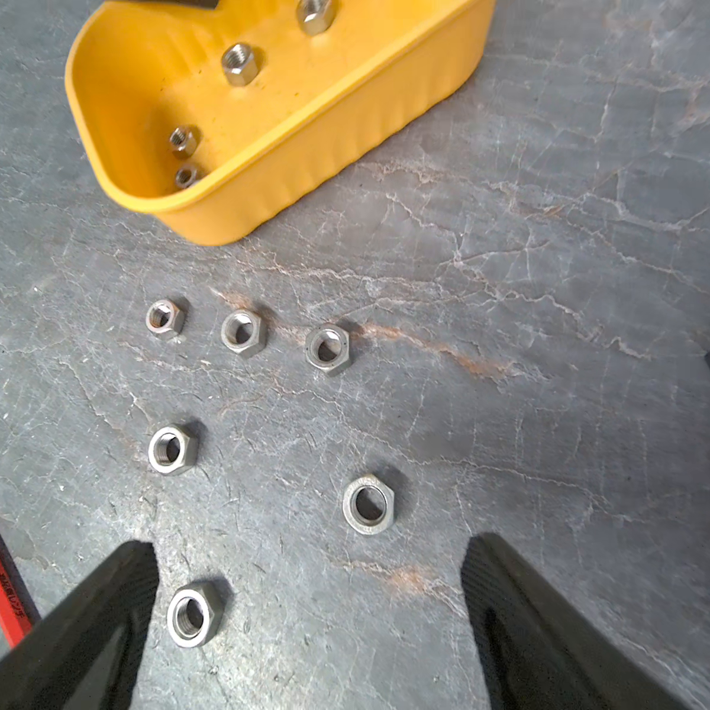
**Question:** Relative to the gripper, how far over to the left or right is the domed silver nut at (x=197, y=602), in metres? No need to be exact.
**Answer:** Left 0.06 m.

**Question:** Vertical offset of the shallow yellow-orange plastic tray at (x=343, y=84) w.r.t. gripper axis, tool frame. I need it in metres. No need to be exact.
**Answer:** Up 0.11 m.

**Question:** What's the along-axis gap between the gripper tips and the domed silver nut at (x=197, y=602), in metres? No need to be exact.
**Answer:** Approx. 0.06 m.

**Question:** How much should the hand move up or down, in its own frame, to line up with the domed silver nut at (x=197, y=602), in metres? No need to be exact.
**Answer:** Down 0.11 m.

